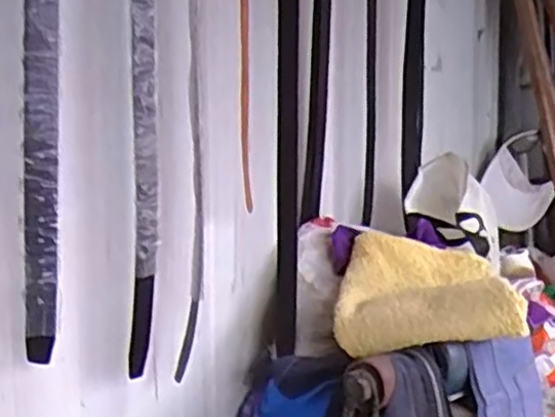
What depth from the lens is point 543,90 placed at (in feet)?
5.049

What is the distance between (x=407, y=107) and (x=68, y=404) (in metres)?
0.723

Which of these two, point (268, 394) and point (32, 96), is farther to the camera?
point (268, 394)

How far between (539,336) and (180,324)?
0.634m

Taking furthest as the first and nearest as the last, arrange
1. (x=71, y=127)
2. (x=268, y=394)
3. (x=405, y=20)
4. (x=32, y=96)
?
(x=405, y=20) > (x=268, y=394) > (x=71, y=127) > (x=32, y=96)

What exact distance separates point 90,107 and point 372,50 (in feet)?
1.607

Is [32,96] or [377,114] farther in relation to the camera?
[377,114]

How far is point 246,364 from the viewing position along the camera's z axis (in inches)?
44.79

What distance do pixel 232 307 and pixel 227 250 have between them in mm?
99

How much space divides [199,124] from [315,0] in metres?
0.243

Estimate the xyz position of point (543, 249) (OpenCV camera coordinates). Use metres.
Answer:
(0.565, 0.086, 1.576)

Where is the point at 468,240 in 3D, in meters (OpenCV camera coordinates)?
(0.297, 0.050, 1.154)

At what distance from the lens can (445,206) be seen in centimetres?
129.9

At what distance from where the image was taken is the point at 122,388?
3.035ft

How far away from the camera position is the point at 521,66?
1.589 meters

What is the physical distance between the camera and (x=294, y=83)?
104.9cm

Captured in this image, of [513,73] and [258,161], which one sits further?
[513,73]

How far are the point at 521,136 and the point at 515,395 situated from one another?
0.801 meters

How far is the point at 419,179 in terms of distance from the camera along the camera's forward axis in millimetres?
1233

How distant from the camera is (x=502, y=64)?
158.8 centimetres

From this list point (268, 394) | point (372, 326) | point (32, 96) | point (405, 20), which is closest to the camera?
point (32, 96)

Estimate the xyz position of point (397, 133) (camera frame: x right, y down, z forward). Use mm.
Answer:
(206, -130, 1273)

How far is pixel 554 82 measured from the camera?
5.103 ft
